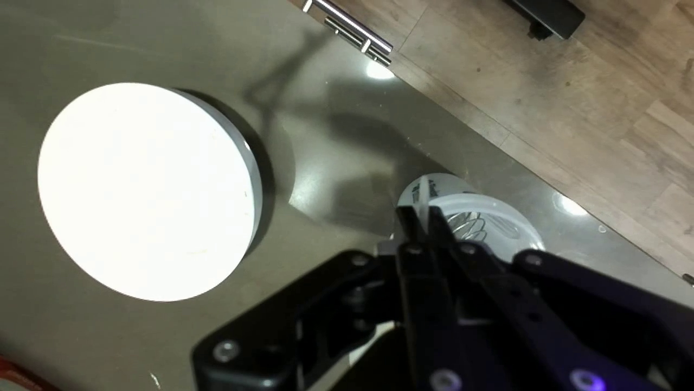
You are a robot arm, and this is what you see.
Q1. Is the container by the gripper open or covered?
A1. It is open at the top.

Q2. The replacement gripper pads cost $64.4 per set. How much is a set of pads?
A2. $64.4 per set

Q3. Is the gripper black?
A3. Yes, it's black.

Q4. How far is the cup at (x=523, y=231) from me, looking through this camera (cm)? Digits only.
A4. 21.8

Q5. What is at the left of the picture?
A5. It is a bright white round object, seen from above.

